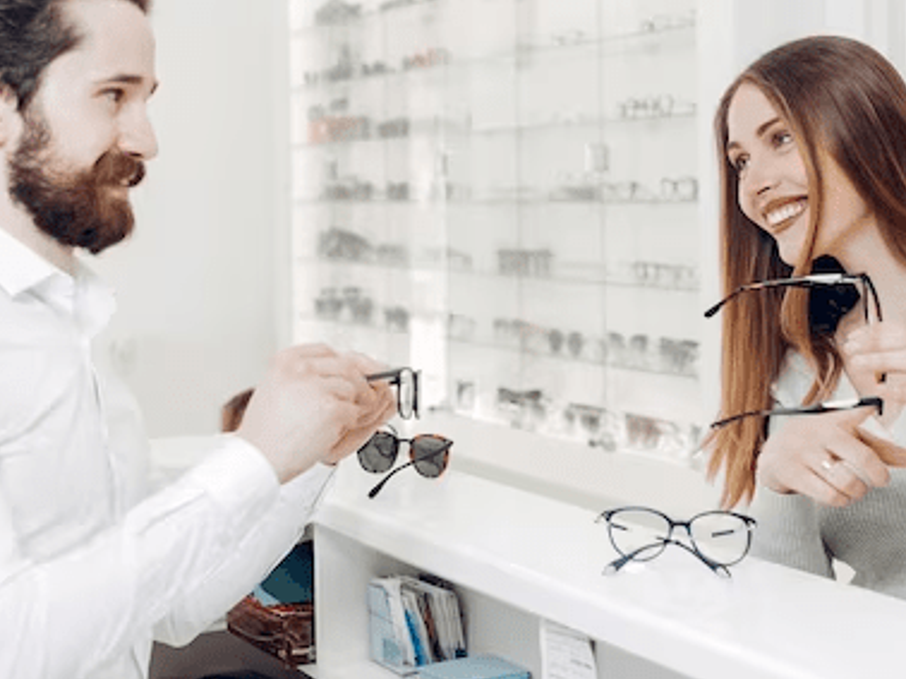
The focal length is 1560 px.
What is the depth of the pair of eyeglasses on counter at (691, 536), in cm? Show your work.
Edges: (599, 520), (755, 526)
Actual size ~ 17.1 cm
Apparent size = sqrt((755 - 599)**2 + (526 - 520)**2) = 156 px
Distance from the camera = focal length * actual size / apparent size = 1560 * 17.1 / 156 = 171.0 cm
